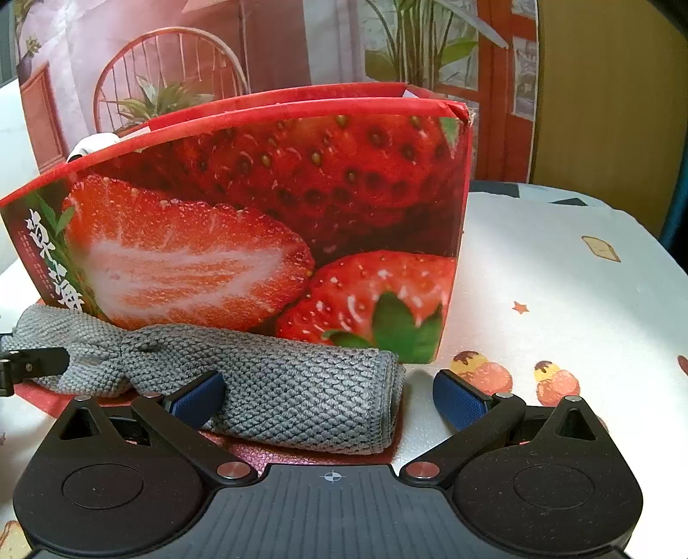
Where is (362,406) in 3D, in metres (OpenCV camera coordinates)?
(0.013, 0.040, 0.116)

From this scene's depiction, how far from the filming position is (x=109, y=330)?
16.8cm

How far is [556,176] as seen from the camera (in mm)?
438

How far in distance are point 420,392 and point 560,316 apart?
124mm

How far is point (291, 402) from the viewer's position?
12.2 centimetres

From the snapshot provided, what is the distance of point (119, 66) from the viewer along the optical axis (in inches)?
16.74

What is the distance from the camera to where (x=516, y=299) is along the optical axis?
199mm

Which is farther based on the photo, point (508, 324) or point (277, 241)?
point (508, 324)

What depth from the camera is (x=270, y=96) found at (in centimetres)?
27.6

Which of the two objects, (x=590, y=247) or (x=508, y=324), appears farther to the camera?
(x=590, y=247)

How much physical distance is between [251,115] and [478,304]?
178mm

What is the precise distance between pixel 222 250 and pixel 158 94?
0.599 meters

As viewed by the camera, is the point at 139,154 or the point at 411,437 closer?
the point at 139,154

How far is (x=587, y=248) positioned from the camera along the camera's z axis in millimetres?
243

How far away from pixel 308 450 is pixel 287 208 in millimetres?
100

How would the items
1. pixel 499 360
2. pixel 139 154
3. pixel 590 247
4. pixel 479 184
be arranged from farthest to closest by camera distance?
pixel 479 184 → pixel 590 247 → pixel 499 360 → pixel 139 154

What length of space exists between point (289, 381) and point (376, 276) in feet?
0.181

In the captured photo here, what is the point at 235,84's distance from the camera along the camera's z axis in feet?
1.520

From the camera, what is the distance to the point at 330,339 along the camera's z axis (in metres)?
0.161

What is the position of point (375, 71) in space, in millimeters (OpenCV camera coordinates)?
(75, -375, 423)

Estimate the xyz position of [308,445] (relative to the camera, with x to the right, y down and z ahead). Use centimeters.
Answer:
(-0.9, 6.0, 12.4)

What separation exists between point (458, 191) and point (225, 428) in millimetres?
133

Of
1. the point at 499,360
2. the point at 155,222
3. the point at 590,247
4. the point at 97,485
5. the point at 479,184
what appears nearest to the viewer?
the point at 97,485
